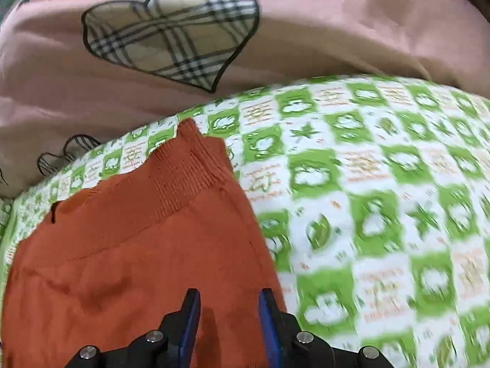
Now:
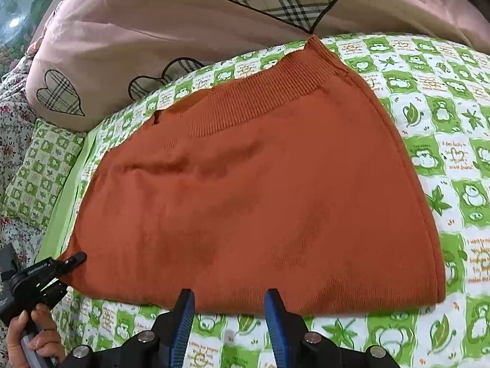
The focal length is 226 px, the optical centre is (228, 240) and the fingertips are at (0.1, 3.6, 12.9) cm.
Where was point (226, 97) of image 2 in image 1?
[101, 206]
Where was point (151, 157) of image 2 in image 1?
[45, 271]
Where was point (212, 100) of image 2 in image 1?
[90, 207]
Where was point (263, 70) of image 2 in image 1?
[140, 166]
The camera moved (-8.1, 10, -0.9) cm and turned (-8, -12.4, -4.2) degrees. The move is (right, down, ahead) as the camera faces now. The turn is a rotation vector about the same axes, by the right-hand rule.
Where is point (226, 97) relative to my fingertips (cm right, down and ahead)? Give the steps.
Same point in image 1: (101, 206)
Lens distortion: too large to triangulate
Estimated depth ≈ 23.9 cm
Right of the camera ≈ -0.2 cm
Down from the camera ≈ -17.6 cm
From the fingertips = (right, down, depth) − fingertips = (-0.2, -17.6, 23.9) − (0.1, 3.6, 12.9) = (-0.3, -21.2, 11.0) cm
Is that point where the fingertips would close? no
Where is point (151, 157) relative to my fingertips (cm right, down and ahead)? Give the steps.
Same point in image 1: (45, 271)
Lens distortion: too large to triangulate
Estimated depth ≈ 28.1 cm
Right of the camera ≈ -10.5 cm
Down from the camera ≈ -11.2 cm
From the fingertips = (right, down, depth) − fingertips = (-10.5, -11.2, 28.1) − (0.1, 3.6, 12.9) = (-10.6, -14.8, 15.2) cm
Is that point where the fingertips would close? no
